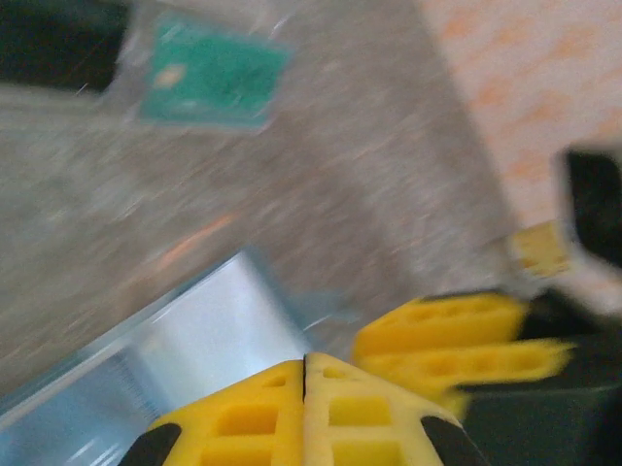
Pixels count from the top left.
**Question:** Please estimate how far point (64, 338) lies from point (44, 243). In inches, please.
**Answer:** Roughly 1.6 inches in a straight line.

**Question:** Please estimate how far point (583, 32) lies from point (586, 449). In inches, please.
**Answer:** Roughly 26.2 inches in a straight line.

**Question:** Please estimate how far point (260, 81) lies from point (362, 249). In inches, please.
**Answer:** Roughly 5.7 inches in a straight line.

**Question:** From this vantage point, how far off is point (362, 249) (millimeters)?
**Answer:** It's about 302 millimeters away.

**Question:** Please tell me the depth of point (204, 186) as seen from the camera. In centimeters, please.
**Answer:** About 22.3 centimeters.

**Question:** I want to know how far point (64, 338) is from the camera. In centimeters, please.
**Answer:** Somewhere near 15.2 centimeters.

